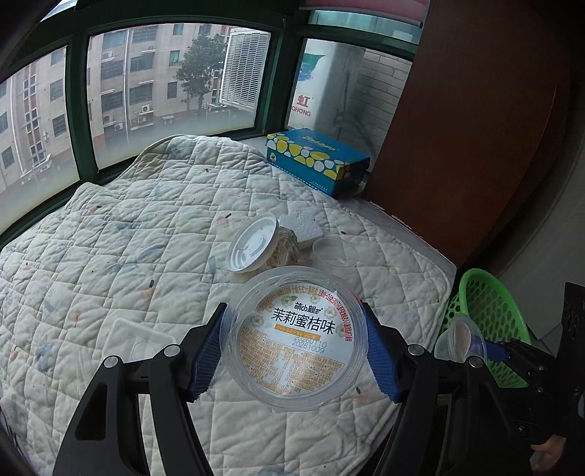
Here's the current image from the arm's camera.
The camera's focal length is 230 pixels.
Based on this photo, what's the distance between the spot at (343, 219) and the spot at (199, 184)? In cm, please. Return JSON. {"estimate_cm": 31.9}
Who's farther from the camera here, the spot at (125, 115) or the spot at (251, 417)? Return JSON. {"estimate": "spot at (125, 115)"}
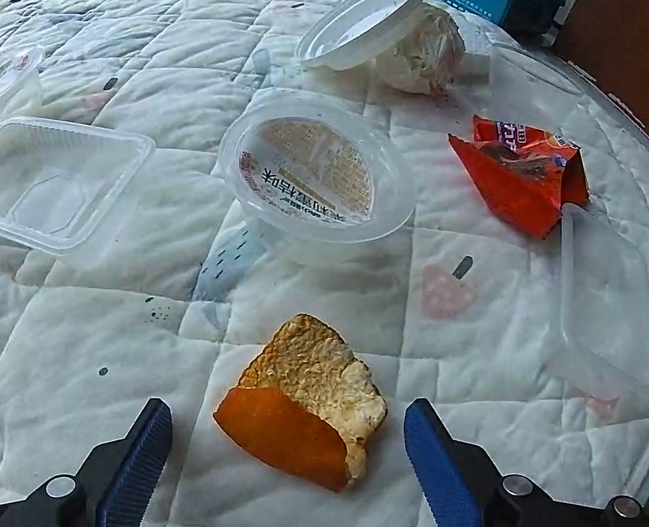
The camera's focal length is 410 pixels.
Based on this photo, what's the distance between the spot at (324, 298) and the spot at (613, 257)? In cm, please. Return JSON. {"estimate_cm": 18.1}
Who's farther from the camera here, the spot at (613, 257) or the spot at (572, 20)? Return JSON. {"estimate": "spot at (572, 20)"}
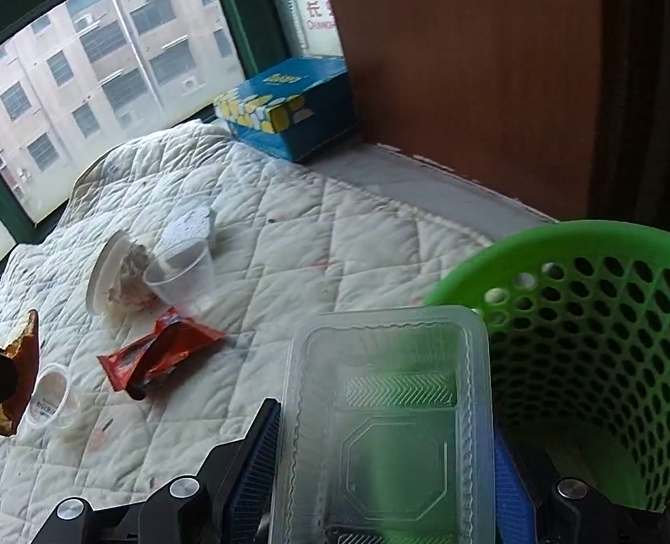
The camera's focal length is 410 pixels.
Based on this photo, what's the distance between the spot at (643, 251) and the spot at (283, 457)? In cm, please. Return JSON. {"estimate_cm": 25.5}
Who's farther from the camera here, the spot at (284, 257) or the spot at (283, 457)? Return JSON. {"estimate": "spot at (284, 257)"}
